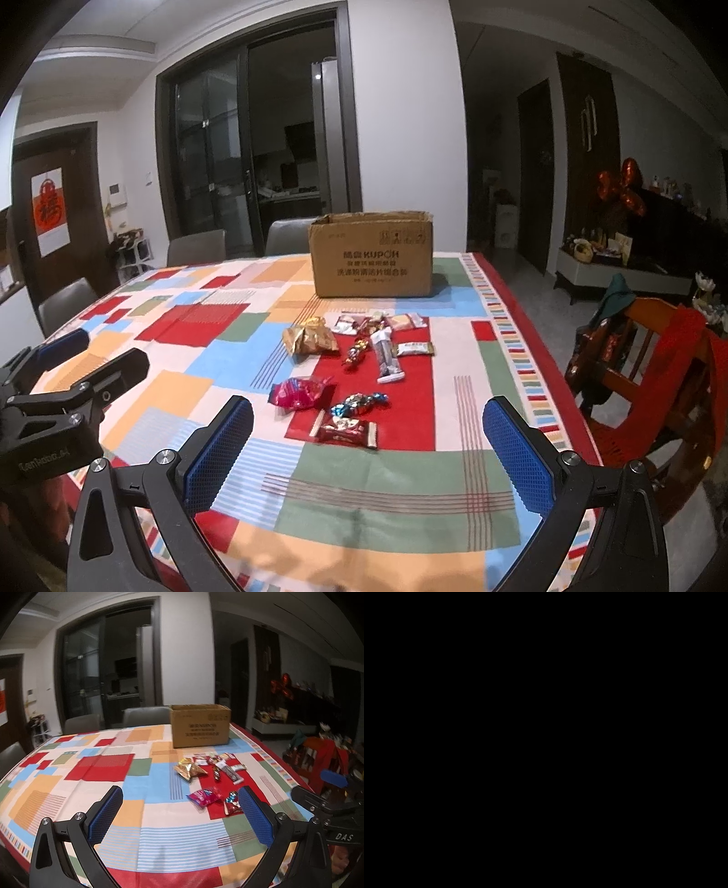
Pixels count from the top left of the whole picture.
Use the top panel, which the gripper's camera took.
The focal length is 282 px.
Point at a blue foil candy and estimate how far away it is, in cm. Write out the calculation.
Position in the image: (359, 403)
Opposite edges: (332, 413), (386, 394)
Span in the image = sqrt((386 - 332)^2 + (413 - 394)^2) = 57 px
Actual span ≈ 6.3 cm
Depth = focal length * actual span / span in the image = 282 * 6.3 / 57 = 31.2 cm
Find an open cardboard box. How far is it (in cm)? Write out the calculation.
Position in the image: (371, 255)
Opposite edges: (311, 255), (432, 254)
Span in the image = sqrt((432 - 311)^2 + (255 - 254)^2) = 121 px
Actual span ≈ 23.0 cm
Depth = focal length * actual span / span in the image = 282 * 23.0 / 121 = 53.6 cm
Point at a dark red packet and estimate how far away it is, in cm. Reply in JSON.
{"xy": [347, 431], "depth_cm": 25.6}
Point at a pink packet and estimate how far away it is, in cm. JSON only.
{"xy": [298, 393], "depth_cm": 29.9}
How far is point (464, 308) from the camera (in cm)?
49.5
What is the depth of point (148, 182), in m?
1.540
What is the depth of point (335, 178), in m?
1.626
